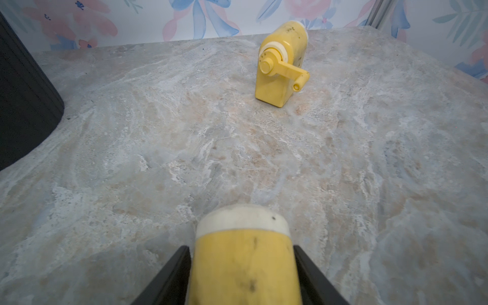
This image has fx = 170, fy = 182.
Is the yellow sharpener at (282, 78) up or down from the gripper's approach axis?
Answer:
It's up.
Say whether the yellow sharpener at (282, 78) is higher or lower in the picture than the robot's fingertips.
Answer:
The yellow sharpener at (282, 78) is higher in the picture.
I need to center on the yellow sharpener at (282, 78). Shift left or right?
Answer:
I'd say right.
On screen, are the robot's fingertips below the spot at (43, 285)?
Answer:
No.
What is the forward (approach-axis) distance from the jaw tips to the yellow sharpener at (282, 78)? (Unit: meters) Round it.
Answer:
Roughly 0.17 meters ahead of the tips.
